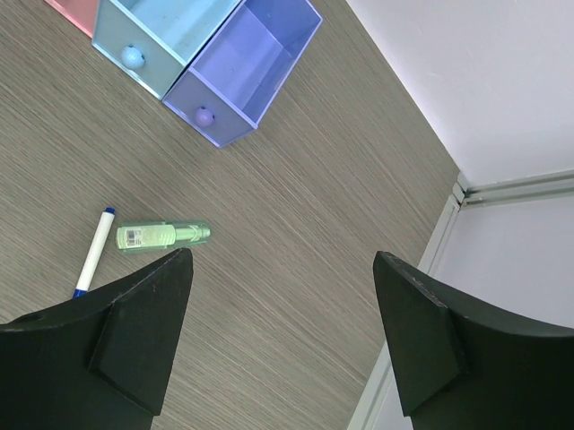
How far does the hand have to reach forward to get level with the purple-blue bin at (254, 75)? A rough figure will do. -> I'd say 30 cm.
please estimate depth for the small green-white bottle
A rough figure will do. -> I'd say 31 cm.
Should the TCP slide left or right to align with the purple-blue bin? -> Left, no doubt.
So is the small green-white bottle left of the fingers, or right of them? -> Left for the small green-white bottle.
